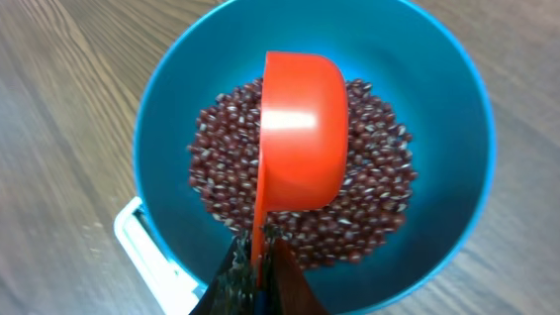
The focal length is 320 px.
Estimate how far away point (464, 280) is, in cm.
20.5
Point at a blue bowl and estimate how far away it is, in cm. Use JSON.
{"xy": [334, 18], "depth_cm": 19.0}
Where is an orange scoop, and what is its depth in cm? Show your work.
Position in the image: (304, 93)
Edge pixels: (259, 158), (344, 163)
Span in the image = sqrt((344 - 259)^2 + (163 - 158)^2) = 85 px
Actual span: about 2.8 cm
Depth = focal length * actual span / span in the image = 320 * 2.8 / 85 = 10.5 cm
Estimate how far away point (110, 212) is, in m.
0.26
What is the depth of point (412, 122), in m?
0.19
